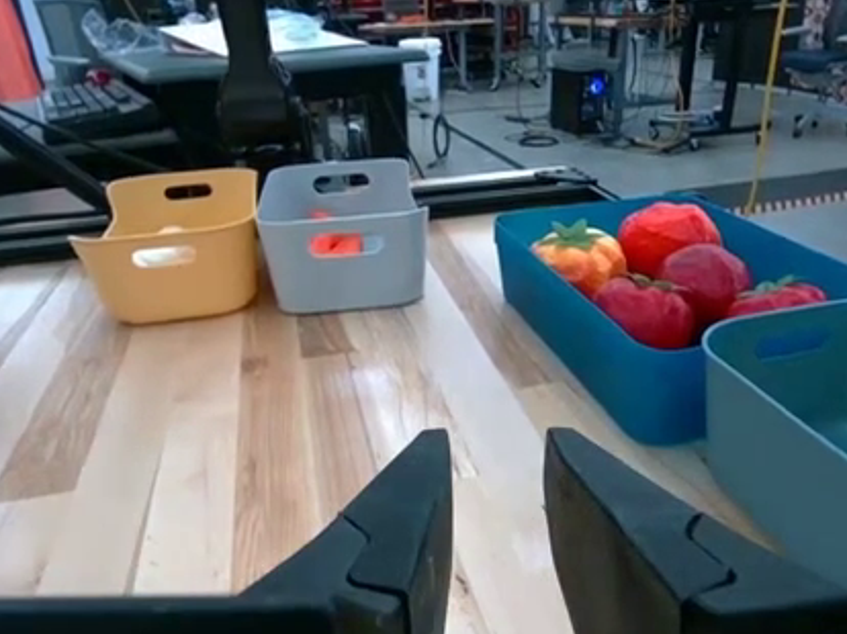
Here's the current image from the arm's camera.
(1) For alignment with the grey bin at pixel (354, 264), would you move the gripper left or right? Tell me briefly.
Solution: Left, I think.
(2) Would the grey bin remain out ahead of the end effector after it moves 20 cm forward? (yes/no)
Solution: yes
